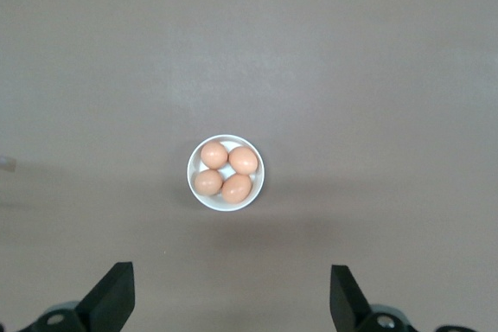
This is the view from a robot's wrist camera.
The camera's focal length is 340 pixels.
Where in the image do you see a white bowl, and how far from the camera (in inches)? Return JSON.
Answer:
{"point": [193, 183], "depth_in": 20.6}
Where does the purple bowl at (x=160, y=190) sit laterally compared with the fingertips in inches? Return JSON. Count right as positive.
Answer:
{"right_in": null}
